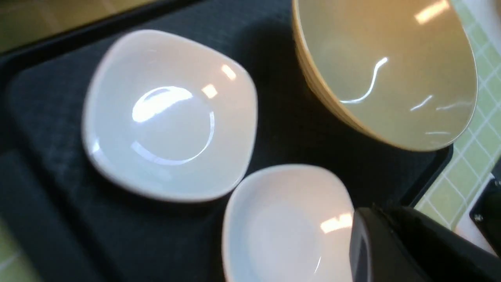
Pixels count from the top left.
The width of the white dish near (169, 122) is 12.8cm.
